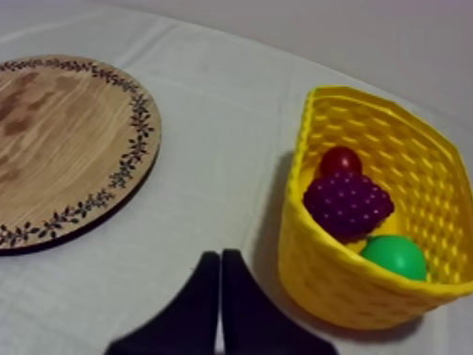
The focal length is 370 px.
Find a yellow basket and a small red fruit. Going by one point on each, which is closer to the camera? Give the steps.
Yellow basket: pixel (348, 291), depth ≈ 22.7 cm
Small red fruit: pixel (340, 160), depth ≈ 36.6 cm
Depths: 22.7 < 36.6
Closer: yellow basket
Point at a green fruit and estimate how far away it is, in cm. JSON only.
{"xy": [391, 250], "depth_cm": 27.1}
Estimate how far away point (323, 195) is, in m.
0.321
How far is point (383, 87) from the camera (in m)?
0.598
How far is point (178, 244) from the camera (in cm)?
30.3
